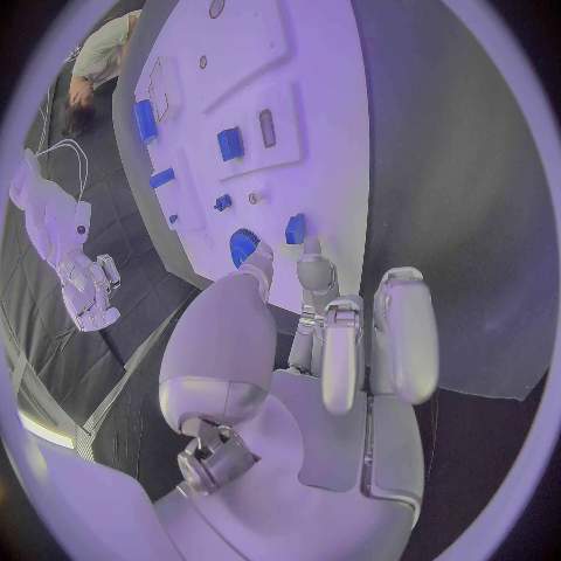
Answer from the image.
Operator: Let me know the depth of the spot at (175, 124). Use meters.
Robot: 0.150 meters.
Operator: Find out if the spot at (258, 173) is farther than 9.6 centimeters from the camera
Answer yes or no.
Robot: Yes.
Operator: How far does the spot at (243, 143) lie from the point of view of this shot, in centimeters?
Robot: 12.1 centimeters.
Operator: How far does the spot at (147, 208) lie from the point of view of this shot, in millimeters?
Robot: 386 millimeters.
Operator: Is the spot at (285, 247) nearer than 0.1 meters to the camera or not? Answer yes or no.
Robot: No.
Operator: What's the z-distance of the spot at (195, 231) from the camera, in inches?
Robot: 10.2 inches.
